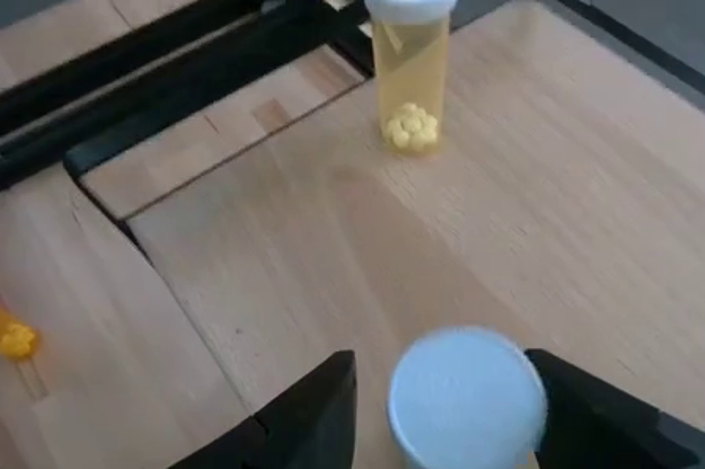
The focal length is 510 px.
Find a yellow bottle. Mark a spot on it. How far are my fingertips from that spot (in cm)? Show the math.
Where the fingertips would meet: at (450, 369), depth ≈ 10.9 cm
Yellow bottle: at (418, 88), depth ≈ 16.4 cm
Forward = object depth − fingertip depth = 16.4 − 10.9 = 5.5 cm
Right of the fingertips ≈ -0.5 cm
Down from the fingertips ≈ -8.1 cm
Straight-line distance = √(forward² + right² + down²) = √(5.5² + (-0.5)² + (-8.1)²) = 9.8 cm
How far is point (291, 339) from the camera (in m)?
0.16
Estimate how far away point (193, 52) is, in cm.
42.0
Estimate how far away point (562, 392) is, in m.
0.09
